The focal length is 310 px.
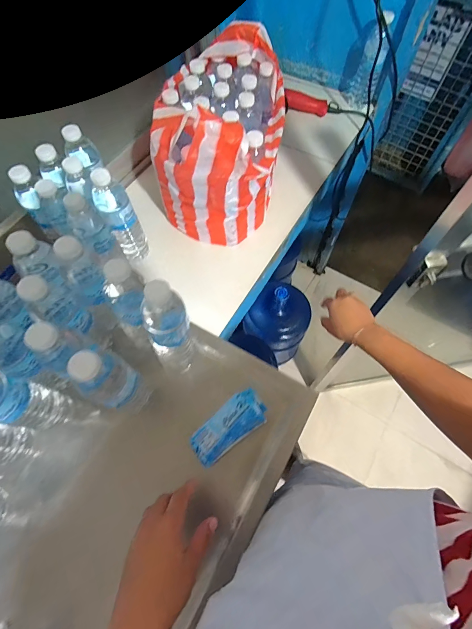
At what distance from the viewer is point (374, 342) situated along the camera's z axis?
19.01 inches

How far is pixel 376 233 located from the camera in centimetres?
176.3

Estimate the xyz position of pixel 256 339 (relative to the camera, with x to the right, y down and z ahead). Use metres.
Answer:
(0.078, 0.094, 1.161)

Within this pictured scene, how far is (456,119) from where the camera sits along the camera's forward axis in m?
1.538

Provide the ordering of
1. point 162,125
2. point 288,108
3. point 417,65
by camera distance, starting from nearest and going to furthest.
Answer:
point 162,125 < point 288,108 < point 417,65

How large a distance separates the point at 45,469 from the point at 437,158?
2.157 meters

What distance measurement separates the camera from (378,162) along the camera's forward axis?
75.94 inches

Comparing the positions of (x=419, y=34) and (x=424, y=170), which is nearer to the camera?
(x=419, y=34)

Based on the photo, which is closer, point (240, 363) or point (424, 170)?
point (240, 363)

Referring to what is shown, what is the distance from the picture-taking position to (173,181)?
1.880 ft

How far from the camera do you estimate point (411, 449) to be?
4.051 ft

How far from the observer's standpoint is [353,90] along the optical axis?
0.906 meters

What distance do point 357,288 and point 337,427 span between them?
71.7cm

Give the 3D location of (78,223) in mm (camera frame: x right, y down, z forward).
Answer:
(-274, -158, 538)

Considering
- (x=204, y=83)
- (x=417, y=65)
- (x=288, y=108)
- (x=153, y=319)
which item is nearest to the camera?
(x=153, y=319)

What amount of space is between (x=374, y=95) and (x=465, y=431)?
932 mm

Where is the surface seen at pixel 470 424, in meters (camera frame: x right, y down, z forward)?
(0.275, 0.129, 0.364)

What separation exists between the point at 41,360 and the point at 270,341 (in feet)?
2.708

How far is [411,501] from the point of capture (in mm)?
239

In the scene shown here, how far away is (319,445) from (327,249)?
35.27 inches

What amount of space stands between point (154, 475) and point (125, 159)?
716 mm

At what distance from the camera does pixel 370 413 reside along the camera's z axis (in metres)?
1.340

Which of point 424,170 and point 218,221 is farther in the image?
point 424,170
